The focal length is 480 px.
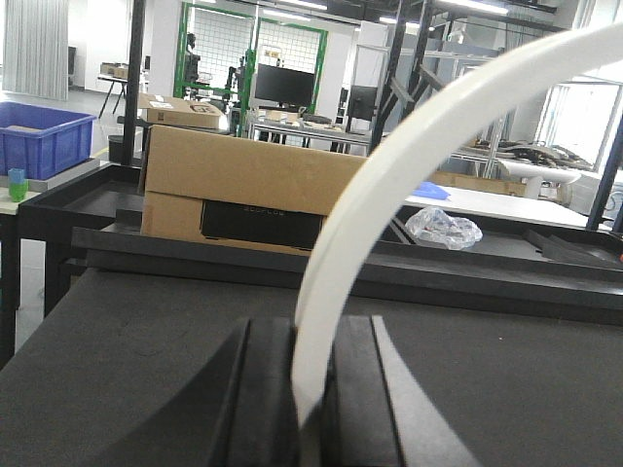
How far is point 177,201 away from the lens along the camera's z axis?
3.055ft

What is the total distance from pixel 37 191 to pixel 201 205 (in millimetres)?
735

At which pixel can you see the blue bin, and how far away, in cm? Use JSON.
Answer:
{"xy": [39, 135], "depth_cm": 140.1}

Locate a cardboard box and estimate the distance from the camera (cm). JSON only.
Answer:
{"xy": [243, 174], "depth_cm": 93.3}

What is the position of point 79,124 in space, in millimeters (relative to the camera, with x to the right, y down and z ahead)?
(-745, -297, 1642)

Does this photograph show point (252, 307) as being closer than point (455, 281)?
Yes

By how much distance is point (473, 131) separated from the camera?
88 millimetres

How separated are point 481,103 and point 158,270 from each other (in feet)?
3.023

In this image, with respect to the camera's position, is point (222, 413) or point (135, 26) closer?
point (222, 413)

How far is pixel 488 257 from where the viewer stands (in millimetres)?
1282

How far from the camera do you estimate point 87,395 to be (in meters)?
0.602

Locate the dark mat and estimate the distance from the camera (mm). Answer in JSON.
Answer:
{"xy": [117, 369], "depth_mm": 660}

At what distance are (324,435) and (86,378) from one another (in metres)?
0.647

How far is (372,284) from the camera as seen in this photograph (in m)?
0.996

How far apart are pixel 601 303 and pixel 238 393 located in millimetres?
1182

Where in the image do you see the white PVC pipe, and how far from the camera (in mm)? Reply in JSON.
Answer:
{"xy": [420, 147], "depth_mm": 88}

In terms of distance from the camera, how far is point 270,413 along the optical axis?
77 millimetres

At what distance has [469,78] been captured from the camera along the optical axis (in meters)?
0.089

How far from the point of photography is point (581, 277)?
131.4cm

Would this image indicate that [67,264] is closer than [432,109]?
No

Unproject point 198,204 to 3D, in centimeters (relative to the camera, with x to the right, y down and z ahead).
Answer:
(-19.9, -1.4, 93.7)
